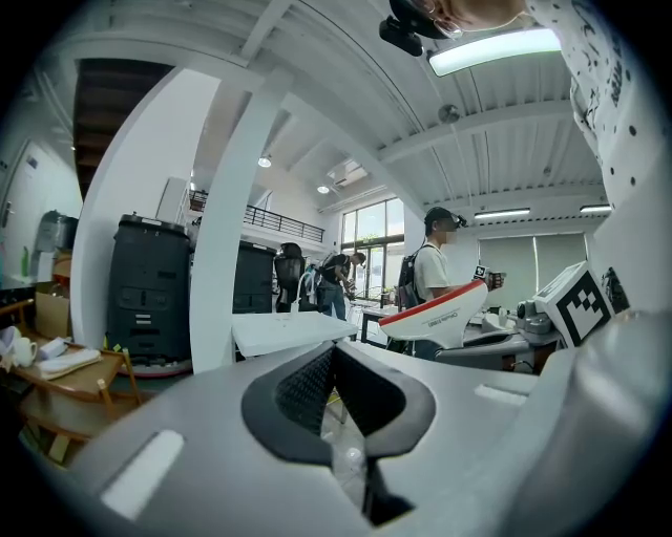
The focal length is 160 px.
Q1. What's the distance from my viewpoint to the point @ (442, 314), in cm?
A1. 17 cm.

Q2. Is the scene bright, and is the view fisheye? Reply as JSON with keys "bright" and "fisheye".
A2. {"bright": true, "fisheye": true}

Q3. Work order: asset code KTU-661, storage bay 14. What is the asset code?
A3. The asset code is KTU-661.

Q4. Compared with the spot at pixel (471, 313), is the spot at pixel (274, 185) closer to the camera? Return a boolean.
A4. False

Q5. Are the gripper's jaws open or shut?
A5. Partly open

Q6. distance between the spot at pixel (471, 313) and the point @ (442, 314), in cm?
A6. 4 cm.

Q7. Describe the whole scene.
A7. A fisheye view shows a bright indoor workspace with white walls, a high ceiling and large windows, with gripper jaws in the foreground. A person in a cap and backpack stands on the right, and another person leans forward in the background. Large dark cases stand on the left near a wooden piece of furniture holding various items.

